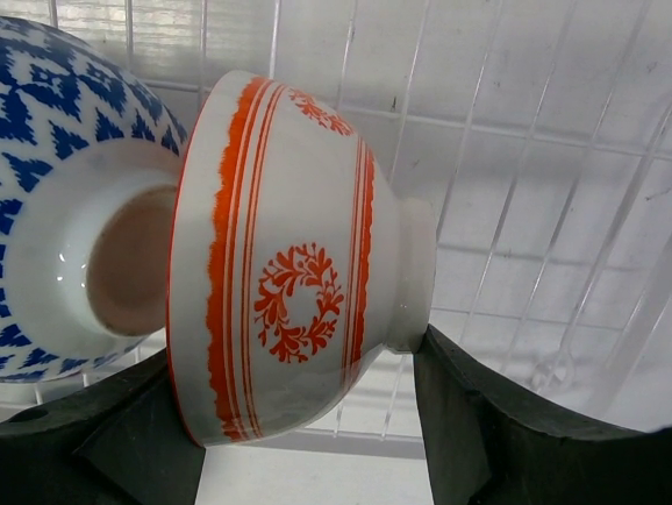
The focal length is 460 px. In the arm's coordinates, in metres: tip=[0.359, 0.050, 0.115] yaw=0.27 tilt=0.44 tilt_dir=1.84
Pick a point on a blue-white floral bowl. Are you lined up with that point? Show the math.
Blue-white floral bowl: pixel (69, 151)
Going straight down, the gripper lands at: (315, 333)
Error right in the picture ≈ -0.060 m
Error up in the picture ≈ 0.060 m
Picture right, in the arm's axes = (cos(yaw), sin(yaw)) = (cos(0.27), sin(0.27)) = (0.964, 0.267)
Picture up, in the arm's axes = (-sin(yaw), cos(yaw)) = (-0.267, 0.964)
Move = error right * picture right + error up * picture up = -0.060 * (0.964, 0.267) + 0.060 * (-0.267, 0.964) = (-0.074, 0.042) m
New position = tip + move = (0.359, 0.050) + (-0.074, 0.042) = (0.285, 0.092) m
Distance to move = sqrt((-0.074)^2 + 0.042^2) = 0.085 m
Lined up (within 0.02 m)? 0.085 >= 0.02, so no
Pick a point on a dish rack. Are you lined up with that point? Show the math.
Dish rack: pixel (536, 116)
Going straight down, the gripper lands at: (315, 333)
Error right in the picture ≈ 0.104 m
Error up in the picture ≈ 0.057 m
Picture right, in the arm's axes = (cos(yaw), sin(yaw)) = (cos(0.27), sin(0.27)) = (0.964, 0.267)
Picture up, in the arm's axes = (-sin(yaw), cos(yaw)) = (-0.267, 0.964)
Move = error right * picture right + error up * picture up = 0.104 * (0.964, 0.267) + 0.057 * (-0.267, 0.964) = (0.085, 0.083) m
New position = tip + move = (0.359, 0.050) + (0.085, 0.083) = (0.444, 0.133) m
Distance to move = sqrt(0.085^2 + 0.083^2) = 0.119 m
Lined up (within 0.02 m)? 0.119 >= 0.02, so no
